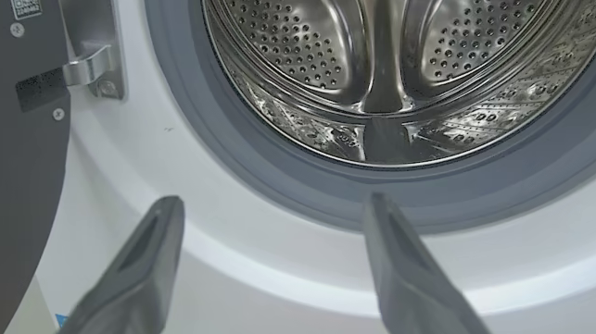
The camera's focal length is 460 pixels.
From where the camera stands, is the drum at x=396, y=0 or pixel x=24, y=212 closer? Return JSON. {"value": "pixel x=24, y=212"}
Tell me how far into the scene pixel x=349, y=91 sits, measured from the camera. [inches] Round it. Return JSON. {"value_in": 30}
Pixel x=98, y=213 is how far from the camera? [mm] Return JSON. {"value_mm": 374}
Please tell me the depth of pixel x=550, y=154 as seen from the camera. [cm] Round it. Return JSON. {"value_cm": 33}
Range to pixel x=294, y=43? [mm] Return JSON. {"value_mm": 722}
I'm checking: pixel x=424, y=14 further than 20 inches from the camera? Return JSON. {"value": true}
